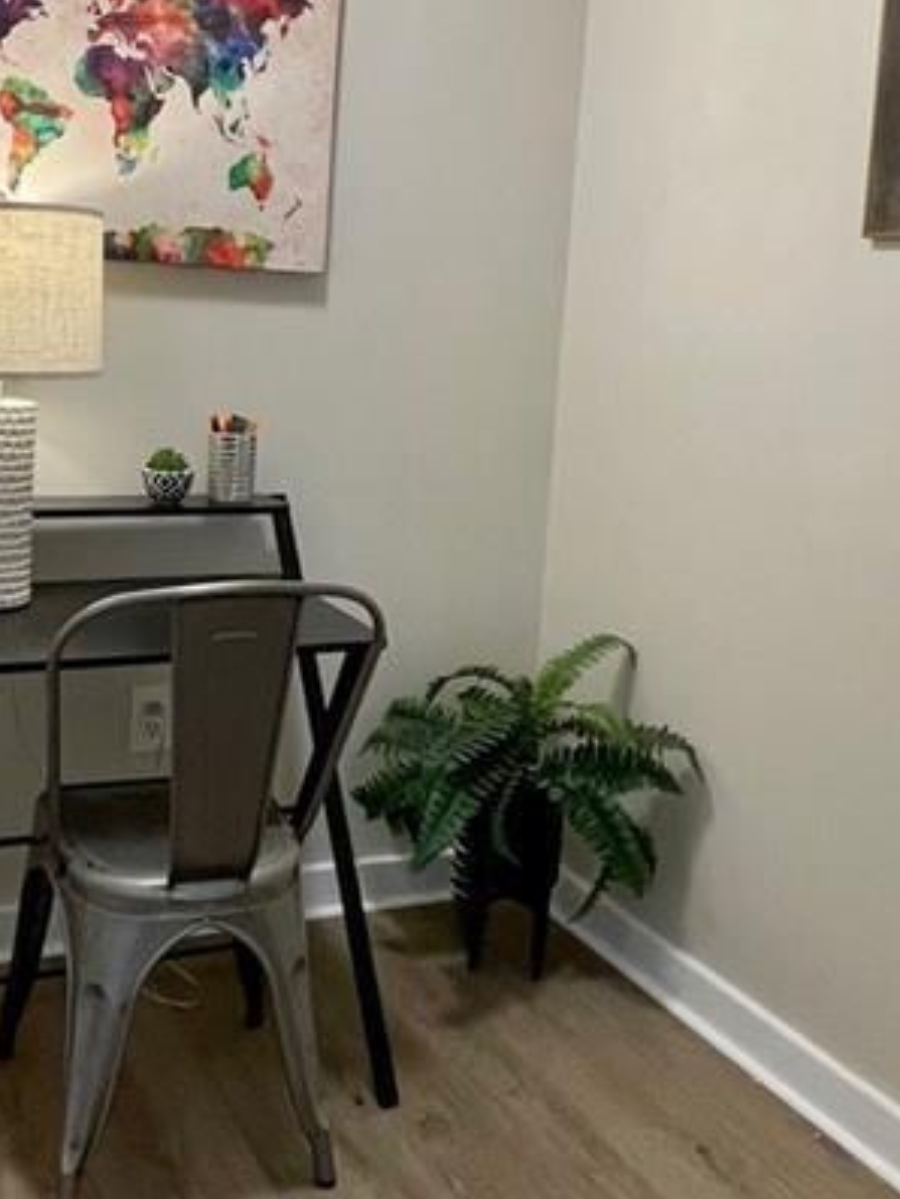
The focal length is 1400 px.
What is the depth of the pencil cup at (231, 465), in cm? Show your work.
Endpoints: (231, 428), (231, 504)
Physical size ≈ 13.1 cm
Size in pixels = 504 - 428 = 76 px
Depth = focal length · physical size / size in pixels = 1400 · 13.1 / 76 = 241.3 cm
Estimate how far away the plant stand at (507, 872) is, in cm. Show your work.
Endpoints: (550, 801), (530, 977)
Physical size ≈ 31.8 cm
Size in pixels = √((550 - 530)² + (977 - 801)²) = 177 px
Depth = focal length · physical size / size in pixels = 1400 · 31.8 / 177 = 251.5 cm
